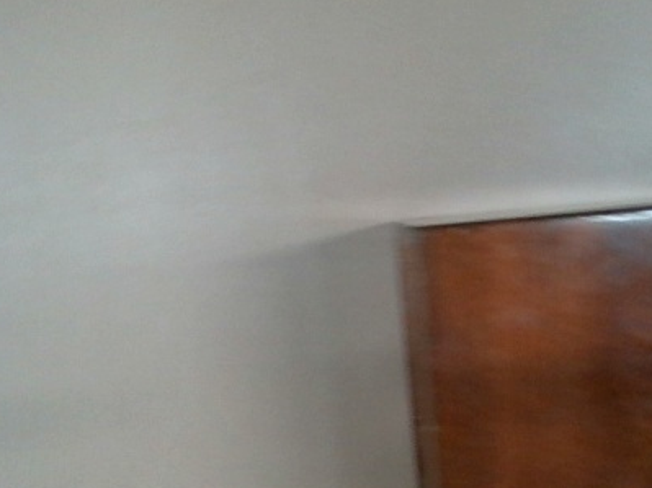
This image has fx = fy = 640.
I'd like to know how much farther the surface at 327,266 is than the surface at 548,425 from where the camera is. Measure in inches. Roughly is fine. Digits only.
9

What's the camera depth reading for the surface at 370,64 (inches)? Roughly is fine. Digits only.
22

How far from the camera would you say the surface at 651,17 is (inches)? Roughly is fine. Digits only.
21

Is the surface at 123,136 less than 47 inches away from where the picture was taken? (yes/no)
yes

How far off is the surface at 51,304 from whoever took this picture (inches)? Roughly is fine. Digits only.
23

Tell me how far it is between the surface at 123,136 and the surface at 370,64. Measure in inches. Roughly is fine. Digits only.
9

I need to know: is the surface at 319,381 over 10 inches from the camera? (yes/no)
yes

